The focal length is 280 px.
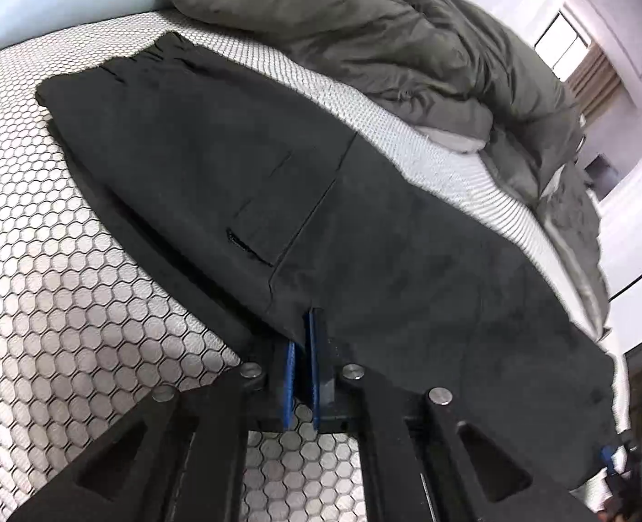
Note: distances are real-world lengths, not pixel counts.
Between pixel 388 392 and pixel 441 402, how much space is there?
1.6 centimetres

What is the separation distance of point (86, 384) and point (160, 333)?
0.137 feet

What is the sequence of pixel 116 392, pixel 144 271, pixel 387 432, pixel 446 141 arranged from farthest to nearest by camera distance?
pixel 446 141, pixel 144 271, pixel 116 392, pixel 387 432

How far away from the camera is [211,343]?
0.11 m

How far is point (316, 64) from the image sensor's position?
1.200 feet

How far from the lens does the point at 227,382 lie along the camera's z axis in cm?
7.4

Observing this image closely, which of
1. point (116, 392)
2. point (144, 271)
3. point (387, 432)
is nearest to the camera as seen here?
point (387, 432)

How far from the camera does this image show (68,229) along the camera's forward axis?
0.10 metres

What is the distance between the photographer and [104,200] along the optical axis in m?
0.11

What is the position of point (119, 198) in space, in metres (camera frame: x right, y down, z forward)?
(-0.103, -0.031, 0.116)

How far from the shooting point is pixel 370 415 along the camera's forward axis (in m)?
0.06

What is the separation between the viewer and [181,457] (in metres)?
0.05

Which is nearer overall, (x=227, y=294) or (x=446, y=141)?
(x=227, y=294)

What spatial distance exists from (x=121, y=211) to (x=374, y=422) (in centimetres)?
14.2

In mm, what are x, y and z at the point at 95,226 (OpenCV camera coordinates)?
(-111, -16, 107)

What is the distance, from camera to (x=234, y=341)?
11.8 centimetres

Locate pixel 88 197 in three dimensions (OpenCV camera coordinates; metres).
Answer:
(-0.122, -0.032, 0.110)

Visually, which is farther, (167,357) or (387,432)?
(167,357)

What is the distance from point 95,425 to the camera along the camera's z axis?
0.224 ft

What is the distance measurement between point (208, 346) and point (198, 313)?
0.052ft

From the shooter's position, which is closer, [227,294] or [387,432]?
[387,432]

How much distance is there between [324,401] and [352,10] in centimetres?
49.7

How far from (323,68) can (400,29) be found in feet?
0.52
